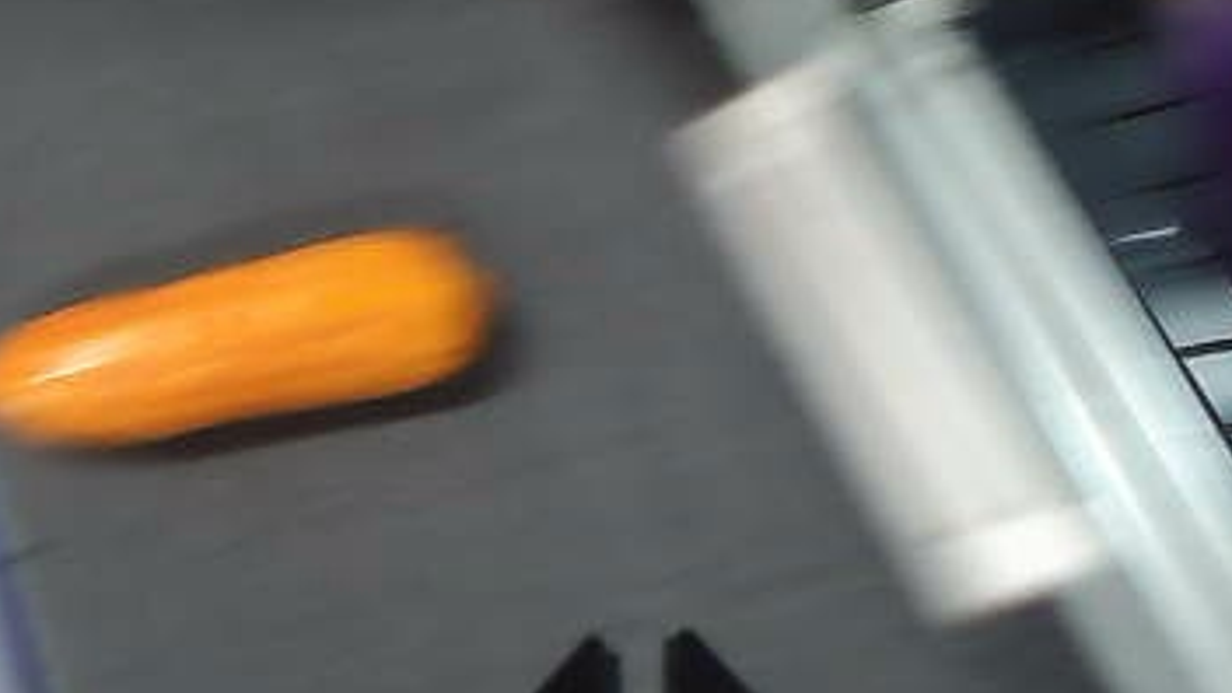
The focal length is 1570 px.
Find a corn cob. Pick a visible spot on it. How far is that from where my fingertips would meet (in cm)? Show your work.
Where the fingertips would meet: pixel (645, 685), depth ≈ 12.3 cm
Corn cob: pixel (229, 344), depth ≈ 42.6 cm
Ahead = object depth − fingertip depth = 42.6 − 12.3 = 30.3 cm
Right of the fingertips ≈ -11.0 cm
Down from the fingertips ≈ -1.9 cm
Total distance = √(ahead² + right² + down²) = √(30.3² + (-11.0)² + (-1.9)²) = 32.3 cm
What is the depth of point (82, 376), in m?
0.417
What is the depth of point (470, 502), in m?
0.456
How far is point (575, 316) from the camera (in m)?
0.490
